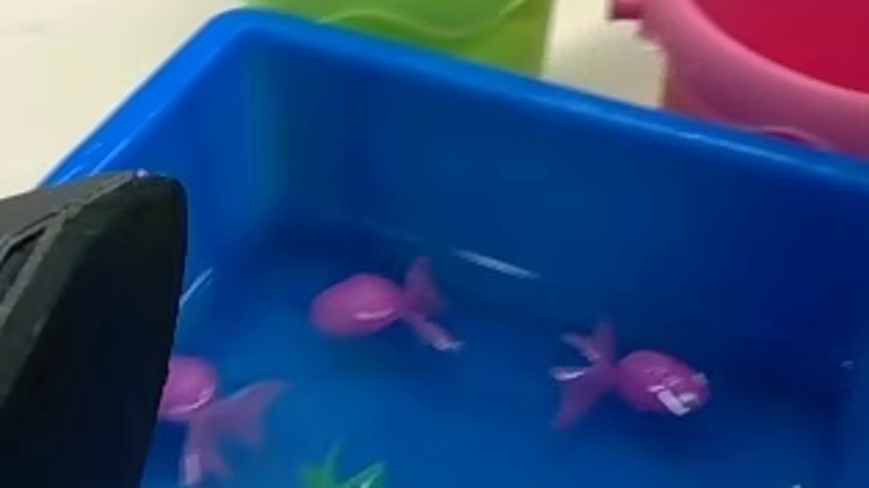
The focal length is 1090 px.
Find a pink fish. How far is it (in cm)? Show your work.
Position in the image: (649, 379)
Endpoints: (557, 377), (689, 365)
Span in the image = √((689 − 557)² + (377 − 365)²) = 133 px
True span ≈ 3.5 cm
Depth = focal length × true span ÷ span in the image = 1090 × 3.5 ÷ 133 = 28.7 cm
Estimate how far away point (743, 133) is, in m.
0.273
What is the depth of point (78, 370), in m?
0.072
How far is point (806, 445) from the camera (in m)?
0.279
